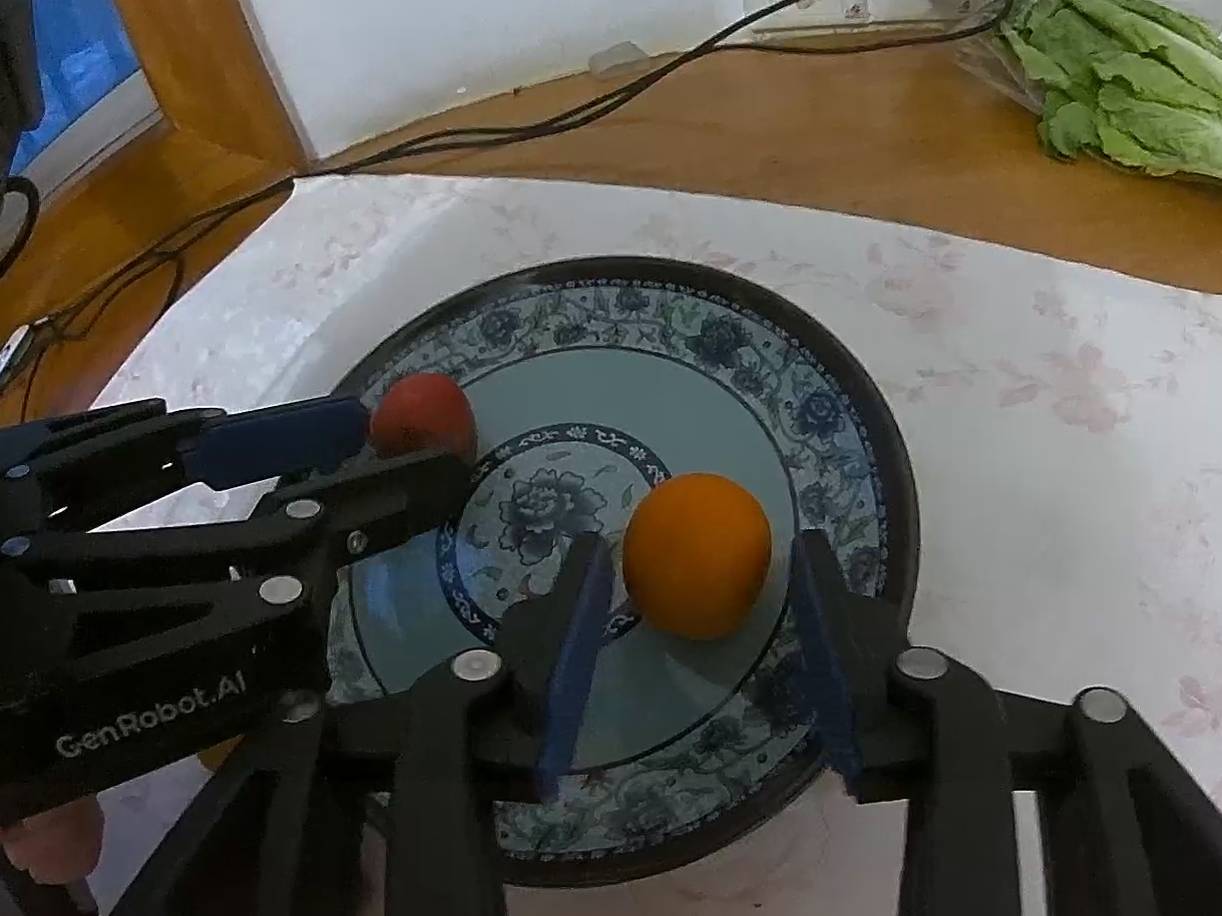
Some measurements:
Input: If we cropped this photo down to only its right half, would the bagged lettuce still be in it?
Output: Yes.
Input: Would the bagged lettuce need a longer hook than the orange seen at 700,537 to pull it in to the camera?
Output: Yes.
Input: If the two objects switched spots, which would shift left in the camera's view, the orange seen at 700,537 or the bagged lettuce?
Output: The bagged lettuce.
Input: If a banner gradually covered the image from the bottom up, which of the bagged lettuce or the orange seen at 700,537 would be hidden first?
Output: The orange.
